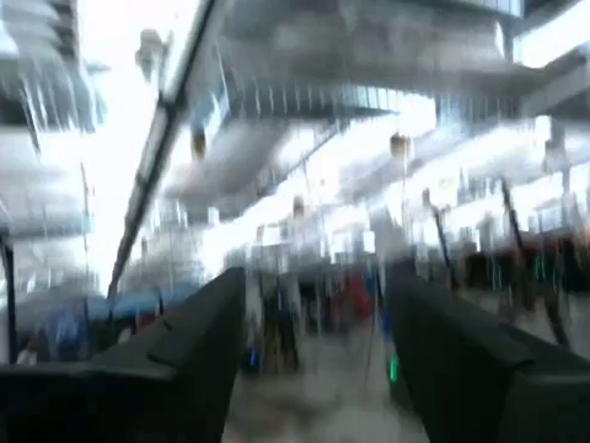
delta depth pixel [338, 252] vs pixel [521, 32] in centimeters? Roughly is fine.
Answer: 118cm
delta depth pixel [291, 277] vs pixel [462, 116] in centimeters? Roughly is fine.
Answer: 77cm
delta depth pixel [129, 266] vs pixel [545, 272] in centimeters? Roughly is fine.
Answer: 100cm
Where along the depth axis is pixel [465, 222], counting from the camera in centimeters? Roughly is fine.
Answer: 369cm
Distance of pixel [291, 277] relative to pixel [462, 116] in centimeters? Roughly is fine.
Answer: 205cm
